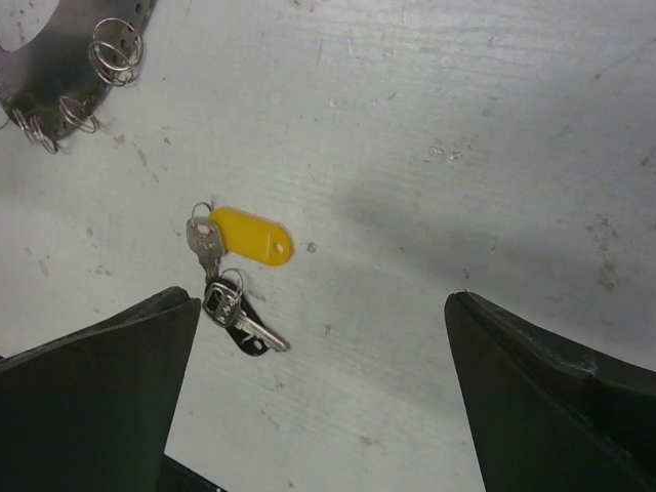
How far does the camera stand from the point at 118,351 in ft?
0.311

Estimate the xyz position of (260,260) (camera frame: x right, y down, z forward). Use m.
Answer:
(-0.034, 0.007, 0.224)

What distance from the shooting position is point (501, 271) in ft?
0.589

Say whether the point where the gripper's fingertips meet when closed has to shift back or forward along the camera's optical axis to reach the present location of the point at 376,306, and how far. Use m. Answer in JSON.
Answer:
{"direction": "forward", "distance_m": 0.059}

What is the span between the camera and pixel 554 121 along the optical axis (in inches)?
6.15

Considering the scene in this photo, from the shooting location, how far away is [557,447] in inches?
3.08

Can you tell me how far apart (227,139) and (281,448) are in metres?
0.180

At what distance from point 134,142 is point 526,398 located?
0.223 metres

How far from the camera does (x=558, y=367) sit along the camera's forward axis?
0.262 ft

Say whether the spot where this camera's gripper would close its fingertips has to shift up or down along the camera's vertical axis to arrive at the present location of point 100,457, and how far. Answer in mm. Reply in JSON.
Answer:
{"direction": "down", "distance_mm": 24}

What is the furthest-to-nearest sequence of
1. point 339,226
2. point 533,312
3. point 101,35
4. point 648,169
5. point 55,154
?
1. point 55,154
2. point 101,35
3. point 339,226
4. point 533,312
5. point 648,169

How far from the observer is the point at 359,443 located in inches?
9.37

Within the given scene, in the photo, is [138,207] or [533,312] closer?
[533,312]

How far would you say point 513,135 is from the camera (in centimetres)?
16.3

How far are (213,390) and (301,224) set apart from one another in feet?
0.424

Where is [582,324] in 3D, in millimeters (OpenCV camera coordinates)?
(100, 31, 173)

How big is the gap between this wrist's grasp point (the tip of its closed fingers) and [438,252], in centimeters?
6.5

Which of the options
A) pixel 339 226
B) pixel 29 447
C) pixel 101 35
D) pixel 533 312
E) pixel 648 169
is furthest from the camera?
pixel 101 35

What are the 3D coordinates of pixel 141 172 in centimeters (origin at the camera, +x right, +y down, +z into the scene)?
(-10.1, -4.0, 24.1)

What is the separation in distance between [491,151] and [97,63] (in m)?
0.202

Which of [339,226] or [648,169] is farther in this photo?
[339,226]

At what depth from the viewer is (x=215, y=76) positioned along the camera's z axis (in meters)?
0.205

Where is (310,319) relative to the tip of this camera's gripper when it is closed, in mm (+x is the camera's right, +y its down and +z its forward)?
(-6, 19, 76)

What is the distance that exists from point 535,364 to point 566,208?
9.8cm

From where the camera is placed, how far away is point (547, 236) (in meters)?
0.169

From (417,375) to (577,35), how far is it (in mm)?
152

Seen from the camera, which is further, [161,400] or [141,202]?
[141,202]
